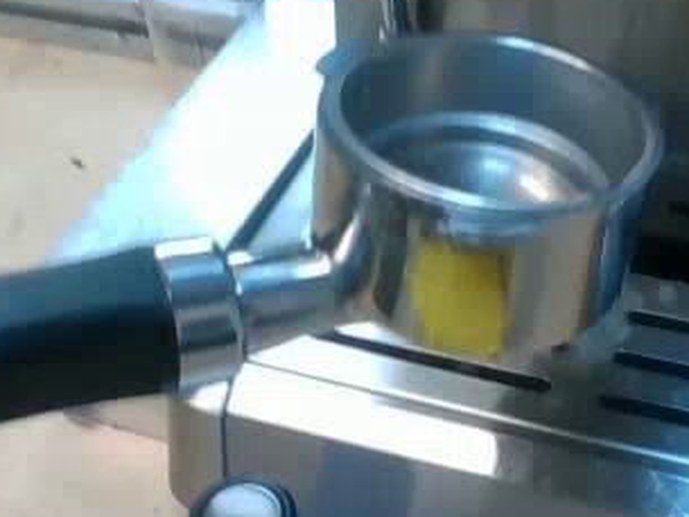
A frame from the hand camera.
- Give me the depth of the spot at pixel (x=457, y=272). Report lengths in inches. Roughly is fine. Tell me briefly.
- Relative to the camera, the spot at pixel (x=457, y=272) sits at a depth of 9 in.
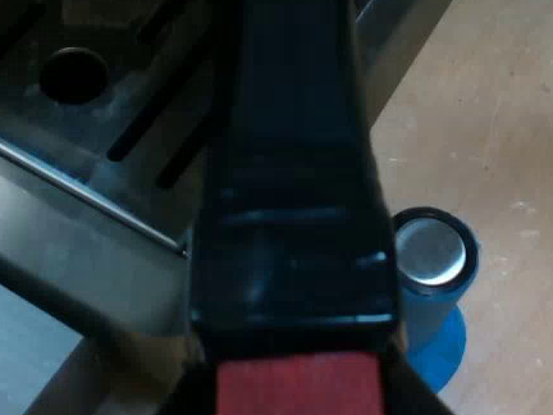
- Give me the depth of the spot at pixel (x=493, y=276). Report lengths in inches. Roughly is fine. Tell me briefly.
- Relative to the camera, the spot at pixel (x=493, y=276) sits at a depth of 10 in.
